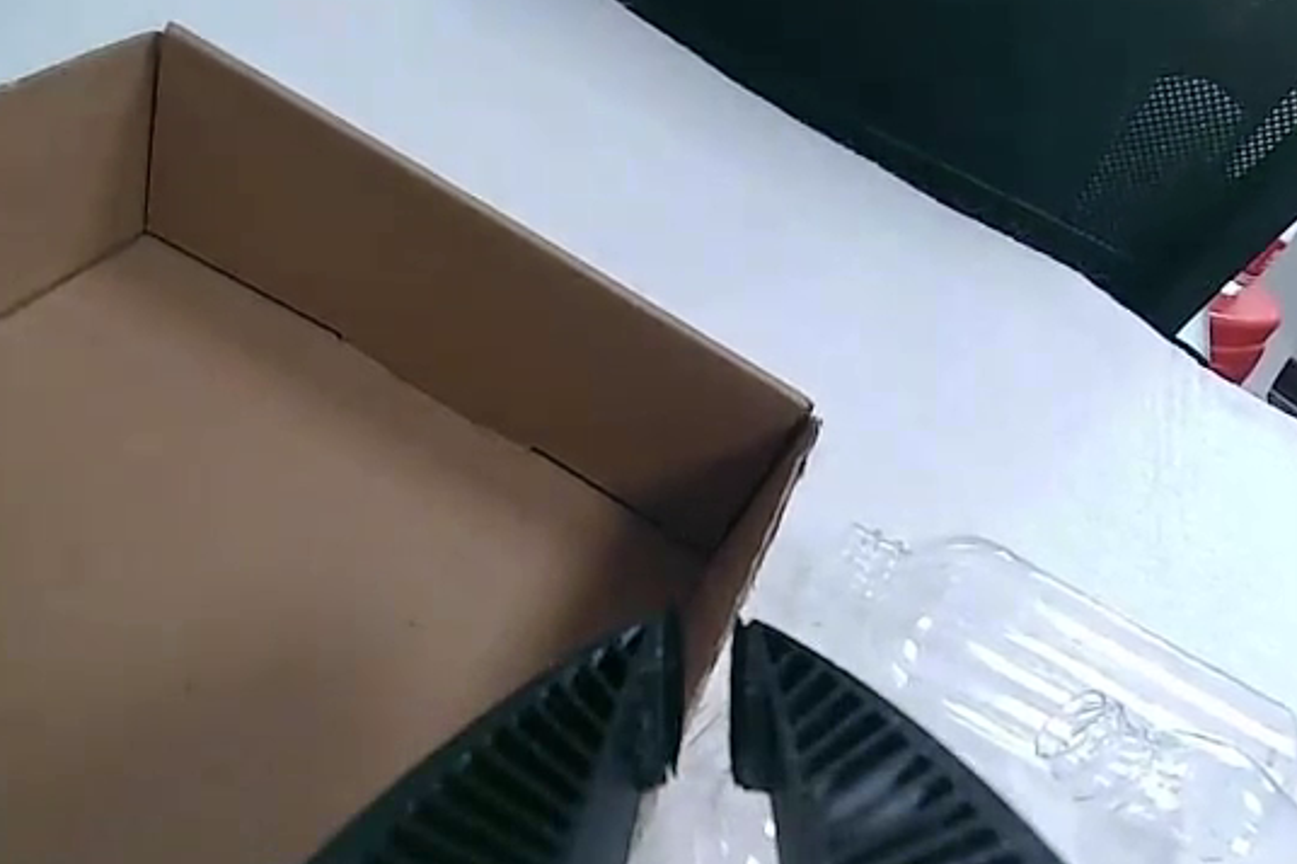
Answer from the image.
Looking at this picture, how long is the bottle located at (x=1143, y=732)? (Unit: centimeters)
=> 13.8 centimetres
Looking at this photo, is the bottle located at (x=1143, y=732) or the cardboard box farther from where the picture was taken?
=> The bottle
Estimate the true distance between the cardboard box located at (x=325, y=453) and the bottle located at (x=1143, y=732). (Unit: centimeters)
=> 22.2 centimetres
